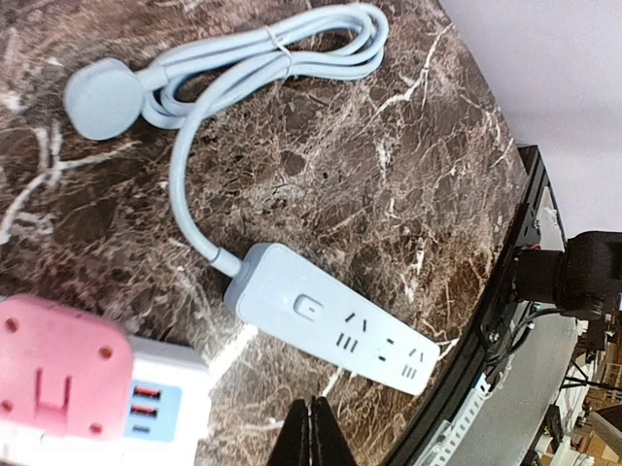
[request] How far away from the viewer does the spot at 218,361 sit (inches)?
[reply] It's roughly 7in from the lens.
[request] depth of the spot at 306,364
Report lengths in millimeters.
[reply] Estimated at 208mm.
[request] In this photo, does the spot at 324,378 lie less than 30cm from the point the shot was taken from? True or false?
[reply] true
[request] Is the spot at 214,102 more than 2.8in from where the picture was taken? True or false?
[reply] true
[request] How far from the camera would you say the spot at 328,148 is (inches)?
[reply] Looks like 8in.
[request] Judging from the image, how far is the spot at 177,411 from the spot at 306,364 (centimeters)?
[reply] Looks like 10cm.
